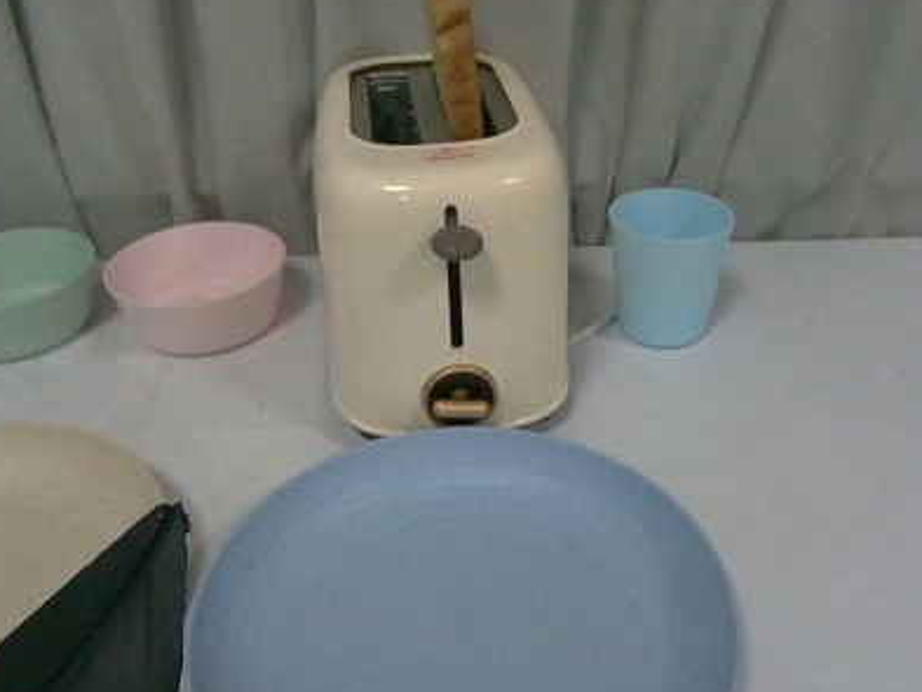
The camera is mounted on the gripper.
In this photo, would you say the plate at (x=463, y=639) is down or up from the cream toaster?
down
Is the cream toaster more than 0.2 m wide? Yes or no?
no
